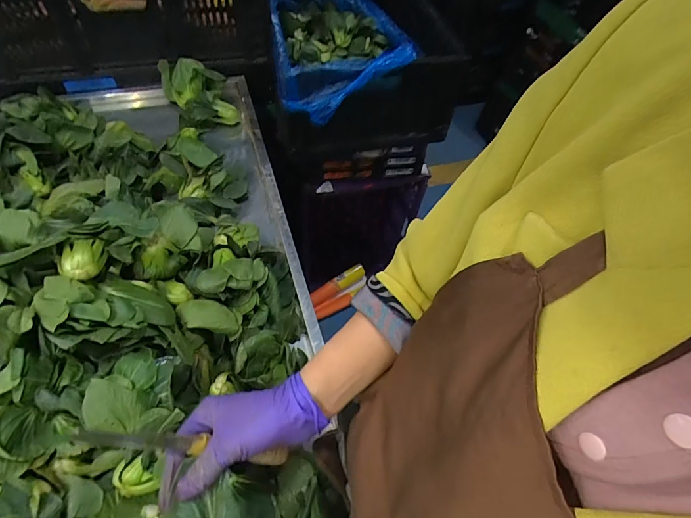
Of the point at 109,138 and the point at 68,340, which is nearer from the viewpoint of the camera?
the point at 68,340

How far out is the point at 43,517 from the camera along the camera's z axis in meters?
0.35

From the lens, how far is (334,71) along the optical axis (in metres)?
0.78

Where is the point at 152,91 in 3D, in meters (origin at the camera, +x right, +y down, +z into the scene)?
(-0.436, -0.378, 0.895)

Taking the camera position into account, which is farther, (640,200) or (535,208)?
(535,208)

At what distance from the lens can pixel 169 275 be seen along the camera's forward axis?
0.56 m

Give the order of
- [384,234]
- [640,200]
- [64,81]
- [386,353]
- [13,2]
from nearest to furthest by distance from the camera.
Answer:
1. [640,200]
2. [386,353]
3. [13,2]
4. [64,81]
5. [384,234]

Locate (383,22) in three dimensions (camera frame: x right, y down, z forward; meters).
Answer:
(0.102, -0.638, 1.073)

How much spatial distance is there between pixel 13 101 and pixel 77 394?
2.098ft

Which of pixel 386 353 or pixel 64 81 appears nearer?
pixel 386 353

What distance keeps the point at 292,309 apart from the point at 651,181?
519 millimetres

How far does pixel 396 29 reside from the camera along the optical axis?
1.09 metres

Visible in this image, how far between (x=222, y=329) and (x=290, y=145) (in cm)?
51.9

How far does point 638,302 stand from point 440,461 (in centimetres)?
14.2

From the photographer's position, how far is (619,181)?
0.18m

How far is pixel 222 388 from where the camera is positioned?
494mm

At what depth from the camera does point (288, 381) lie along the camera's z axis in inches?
14.22

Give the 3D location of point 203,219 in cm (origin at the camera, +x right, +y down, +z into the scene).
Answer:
(-25.5, -7.0, 71.1)

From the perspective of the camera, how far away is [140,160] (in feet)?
2.46

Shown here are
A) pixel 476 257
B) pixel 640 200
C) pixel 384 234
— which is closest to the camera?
pixel 640 200

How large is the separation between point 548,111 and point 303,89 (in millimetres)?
633

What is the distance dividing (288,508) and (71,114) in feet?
2.63

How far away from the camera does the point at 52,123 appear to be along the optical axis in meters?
0.72
